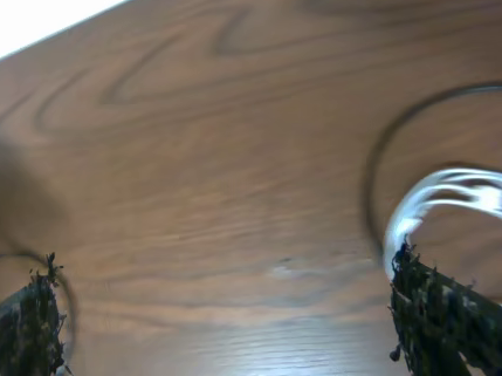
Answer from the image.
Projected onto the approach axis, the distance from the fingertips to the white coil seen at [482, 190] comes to 17.0 cm.
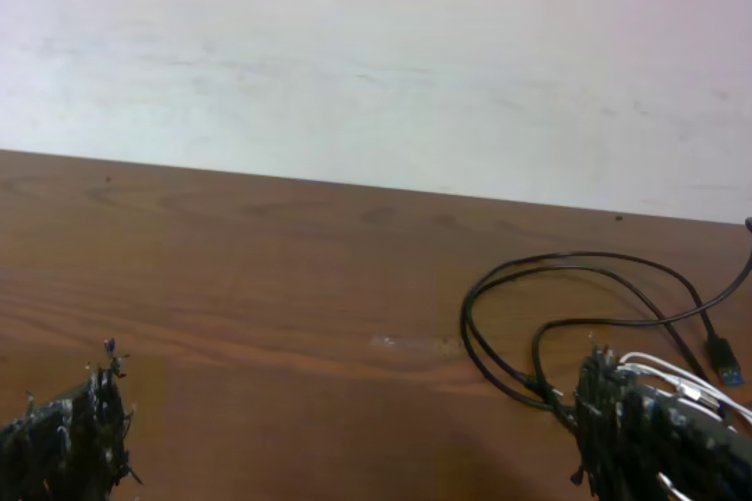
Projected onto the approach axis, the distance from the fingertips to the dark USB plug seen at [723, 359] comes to 21.6 cm.
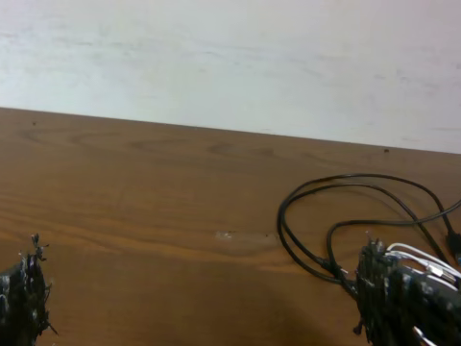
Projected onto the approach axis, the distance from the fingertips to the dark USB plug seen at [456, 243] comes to 22.3 cm.
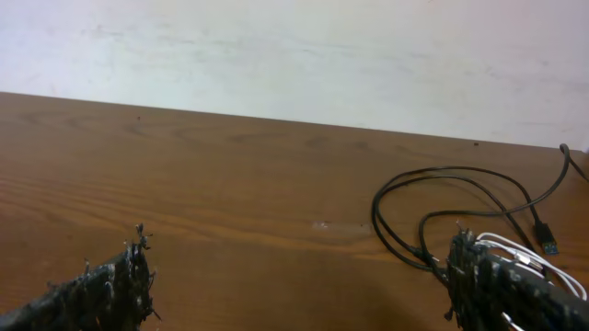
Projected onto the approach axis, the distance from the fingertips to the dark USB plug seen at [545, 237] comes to 21.6 cm.
